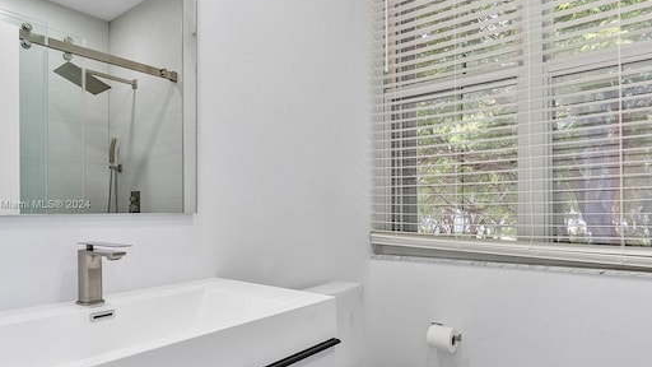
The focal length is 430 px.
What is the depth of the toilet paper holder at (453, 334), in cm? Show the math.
Endpoints: (435, 322), (458, 343)
Real size ≈ 12.3 cm
Size in the image = sqrt((458 - 435)^2 + (343 - 322)^2) = 31 px
Distance from the camera = focal length * real size / size in the image = 430 * 12.3 / 31 = 170.6 cm
